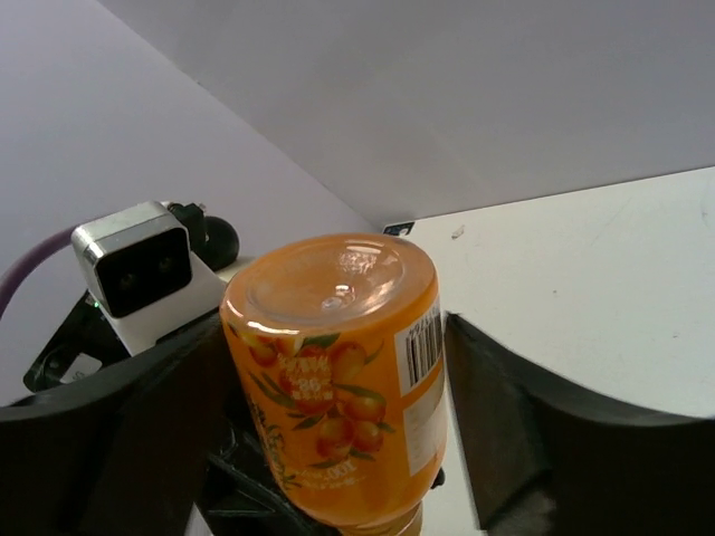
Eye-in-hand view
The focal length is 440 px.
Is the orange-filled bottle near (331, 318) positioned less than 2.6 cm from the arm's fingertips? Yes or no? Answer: no
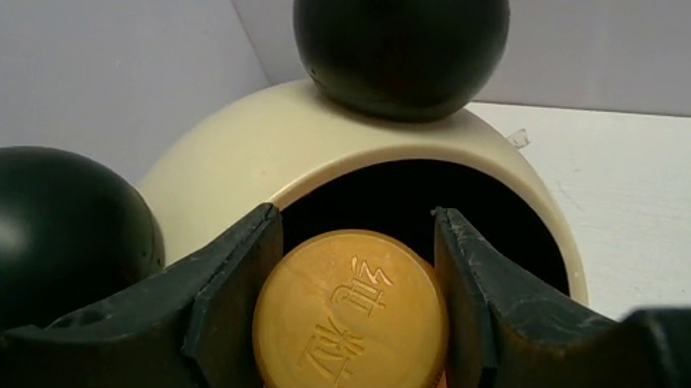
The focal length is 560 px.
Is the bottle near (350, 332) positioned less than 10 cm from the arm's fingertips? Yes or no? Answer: yes
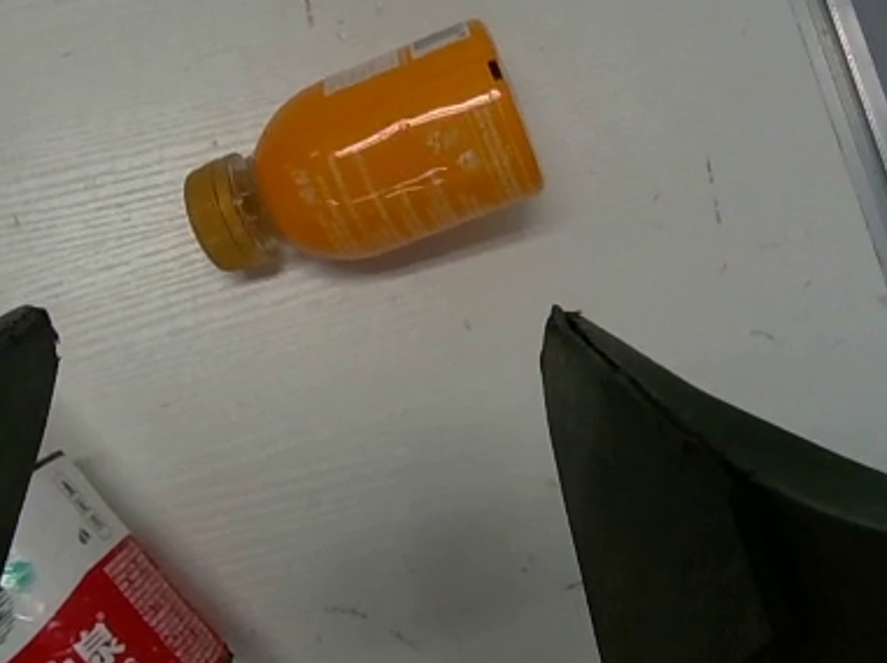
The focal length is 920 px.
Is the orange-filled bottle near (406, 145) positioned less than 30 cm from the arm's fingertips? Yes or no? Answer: yes
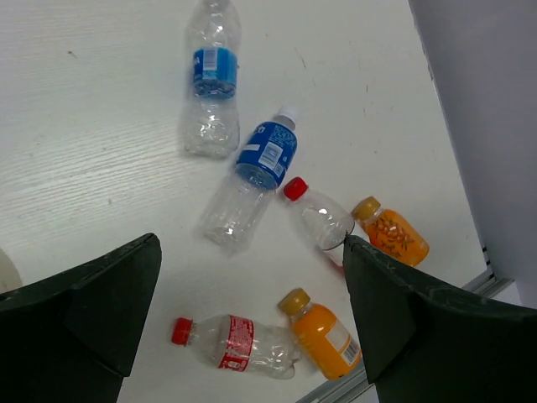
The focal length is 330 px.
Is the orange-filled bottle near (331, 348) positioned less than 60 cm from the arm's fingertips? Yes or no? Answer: yes
